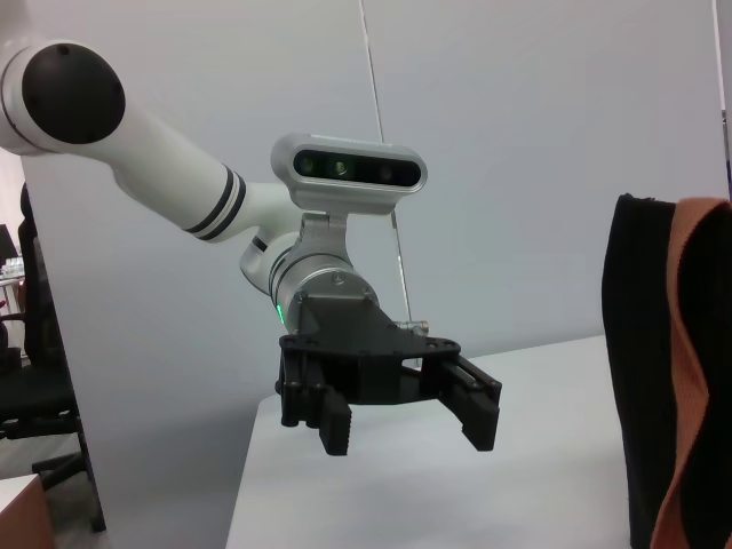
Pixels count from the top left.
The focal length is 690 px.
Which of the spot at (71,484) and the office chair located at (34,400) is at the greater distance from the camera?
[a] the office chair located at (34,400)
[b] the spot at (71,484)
[b] the spot at (71,484)
